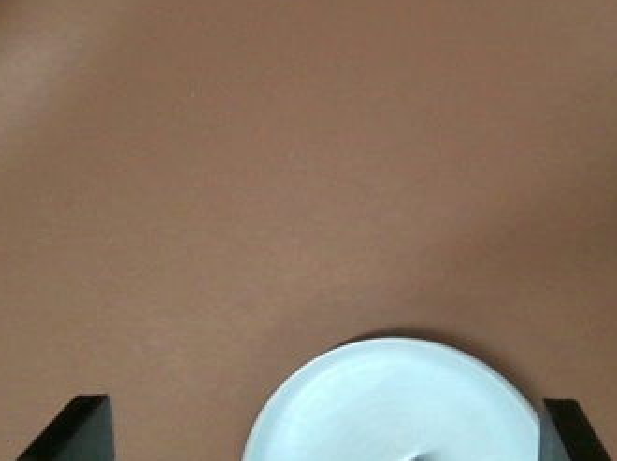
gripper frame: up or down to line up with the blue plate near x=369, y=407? down
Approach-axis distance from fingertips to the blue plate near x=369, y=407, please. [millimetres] 252 mm
